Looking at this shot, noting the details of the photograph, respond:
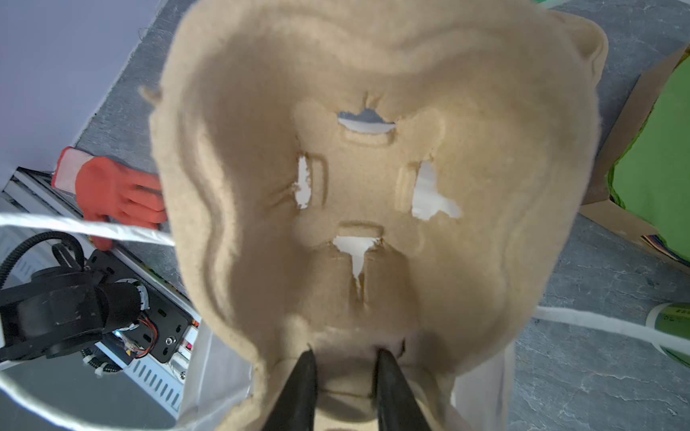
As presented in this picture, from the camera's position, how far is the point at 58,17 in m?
0.419

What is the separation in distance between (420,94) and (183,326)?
17.92 inches

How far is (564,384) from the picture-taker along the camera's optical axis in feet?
1.099

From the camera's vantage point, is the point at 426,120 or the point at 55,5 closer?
the point at 426,120

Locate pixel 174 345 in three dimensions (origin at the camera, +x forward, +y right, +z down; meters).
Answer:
(0.396, -0.249, 0.177)

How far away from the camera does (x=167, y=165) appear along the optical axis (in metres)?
0.059

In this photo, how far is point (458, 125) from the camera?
0.077 m

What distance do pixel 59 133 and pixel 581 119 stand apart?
71.1 centimetres

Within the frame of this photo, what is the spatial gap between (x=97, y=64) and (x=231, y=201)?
2.113 ft

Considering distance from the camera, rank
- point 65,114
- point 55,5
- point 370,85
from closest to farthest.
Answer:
point 370,85 → point 55,5 → point 65,114

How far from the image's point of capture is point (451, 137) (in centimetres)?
8.1

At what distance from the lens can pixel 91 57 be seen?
475 mm

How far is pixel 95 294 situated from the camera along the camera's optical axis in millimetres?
318

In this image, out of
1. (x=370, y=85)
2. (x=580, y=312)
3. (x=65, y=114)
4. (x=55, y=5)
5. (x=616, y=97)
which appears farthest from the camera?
(x=65, y=114)

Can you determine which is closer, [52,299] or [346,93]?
[346,93]

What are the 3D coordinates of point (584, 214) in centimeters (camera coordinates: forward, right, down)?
(34.8, 31.0, -0.2)

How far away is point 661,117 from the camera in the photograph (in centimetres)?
30.1

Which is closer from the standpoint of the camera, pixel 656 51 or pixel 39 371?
pixel 656 51

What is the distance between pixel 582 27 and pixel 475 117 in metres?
0.419

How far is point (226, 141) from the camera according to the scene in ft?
0.208

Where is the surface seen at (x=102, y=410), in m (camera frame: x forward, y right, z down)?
(0.405, -0.361, 0.271)

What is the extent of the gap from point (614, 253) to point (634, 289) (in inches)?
1.81
